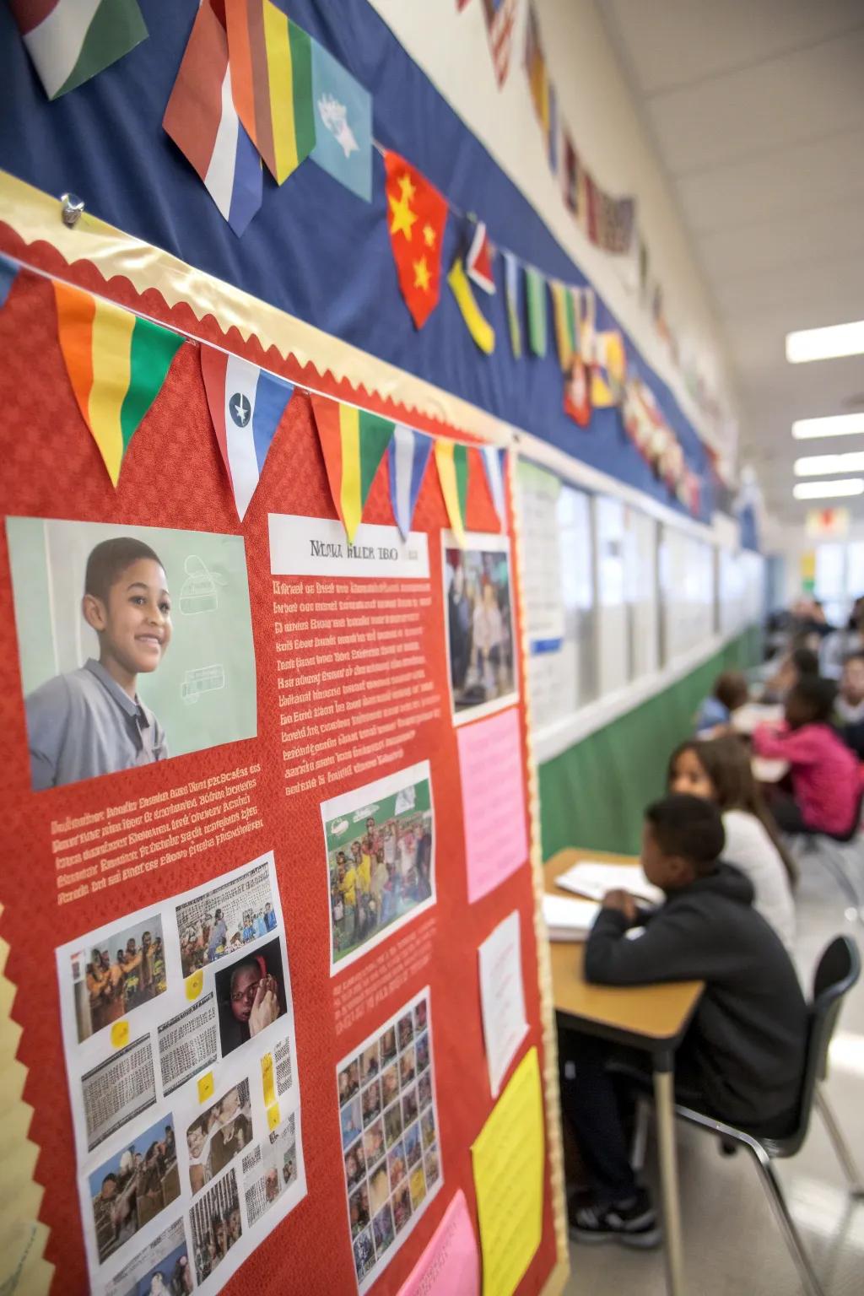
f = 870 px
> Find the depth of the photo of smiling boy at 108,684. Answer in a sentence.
Its depth is about 2.8 feet.
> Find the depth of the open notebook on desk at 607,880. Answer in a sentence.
Its depth is about 7.7 feet.
